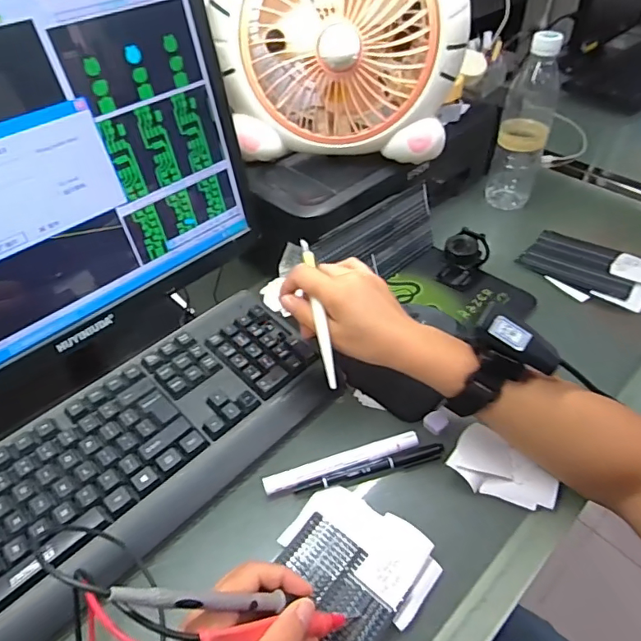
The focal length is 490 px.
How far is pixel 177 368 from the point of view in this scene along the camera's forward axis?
0.483 metres

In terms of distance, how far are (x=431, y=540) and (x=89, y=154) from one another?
1.395 feet

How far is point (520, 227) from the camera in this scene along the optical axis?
0.785m

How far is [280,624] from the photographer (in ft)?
0.976

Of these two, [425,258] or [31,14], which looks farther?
[425,258]

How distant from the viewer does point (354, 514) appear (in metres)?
0.406

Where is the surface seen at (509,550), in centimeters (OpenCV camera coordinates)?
(15.1, 18.4, 39.7)

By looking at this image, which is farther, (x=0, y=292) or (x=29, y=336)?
(x=0, y=292)

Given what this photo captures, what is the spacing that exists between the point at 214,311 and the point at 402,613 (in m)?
0.338

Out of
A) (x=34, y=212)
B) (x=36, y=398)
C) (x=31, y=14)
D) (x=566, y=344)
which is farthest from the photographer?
(x=566, y=344)

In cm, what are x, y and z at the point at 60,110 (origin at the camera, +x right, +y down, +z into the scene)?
(-20.5, -16.6, 39.0)

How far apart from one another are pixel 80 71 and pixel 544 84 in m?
0.538

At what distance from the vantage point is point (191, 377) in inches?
18.84

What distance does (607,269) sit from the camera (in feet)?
2.100

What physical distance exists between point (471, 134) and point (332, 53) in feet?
0.989

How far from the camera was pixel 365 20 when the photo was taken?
493mm

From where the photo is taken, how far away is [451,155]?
746mm

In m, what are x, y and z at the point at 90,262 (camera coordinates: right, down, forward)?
(-0.350, -0.088, 0.754)

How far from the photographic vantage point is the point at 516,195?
75.8 cm

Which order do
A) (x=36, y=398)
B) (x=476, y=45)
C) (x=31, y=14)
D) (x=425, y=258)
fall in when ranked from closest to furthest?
(x=31, y=14) < (x=36, y=398) < (x=425, y=258) < (x=476, y=45)

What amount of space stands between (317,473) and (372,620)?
11.9 centimetres

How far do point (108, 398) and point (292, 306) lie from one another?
19.4 centimetres

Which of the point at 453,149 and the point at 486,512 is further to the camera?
the point at 453,149
